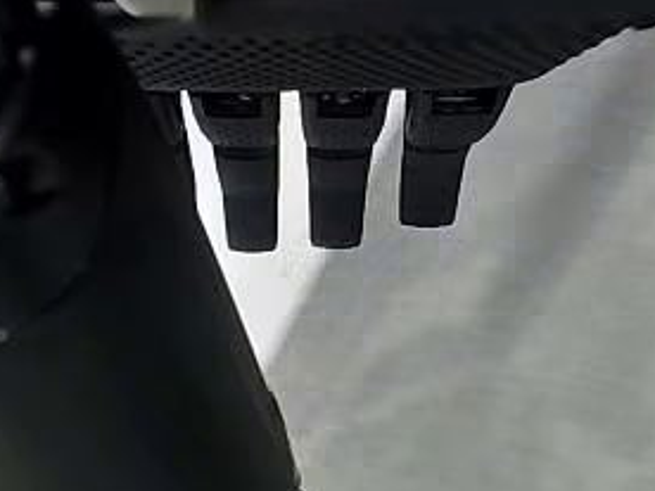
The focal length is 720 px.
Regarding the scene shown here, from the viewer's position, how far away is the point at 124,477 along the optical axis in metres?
0.06

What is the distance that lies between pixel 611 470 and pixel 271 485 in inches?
26.45

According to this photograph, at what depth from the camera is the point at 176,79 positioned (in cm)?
8.2

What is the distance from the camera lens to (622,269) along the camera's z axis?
698 mm

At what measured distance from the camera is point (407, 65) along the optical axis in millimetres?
76

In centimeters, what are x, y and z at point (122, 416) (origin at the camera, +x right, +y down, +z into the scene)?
(-1.6, 1.3, 5.5)

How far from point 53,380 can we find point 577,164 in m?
0.77

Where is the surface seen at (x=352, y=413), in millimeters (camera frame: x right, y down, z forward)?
(30, 215, 899)

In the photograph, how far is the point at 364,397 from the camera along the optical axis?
2.930 feet

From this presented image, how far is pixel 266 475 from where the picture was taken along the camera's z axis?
6.5 cm

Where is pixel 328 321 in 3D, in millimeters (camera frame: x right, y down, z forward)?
(0, 104, 973)

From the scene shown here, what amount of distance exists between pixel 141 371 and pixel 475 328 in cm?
77.2

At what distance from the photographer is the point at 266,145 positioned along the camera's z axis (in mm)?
129

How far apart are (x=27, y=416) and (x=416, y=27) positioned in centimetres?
4.6

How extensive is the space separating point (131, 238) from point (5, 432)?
0.70 inches

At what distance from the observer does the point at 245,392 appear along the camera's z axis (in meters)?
0.07

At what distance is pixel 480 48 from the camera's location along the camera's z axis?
2.76 inches

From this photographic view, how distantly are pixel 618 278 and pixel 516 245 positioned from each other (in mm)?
124
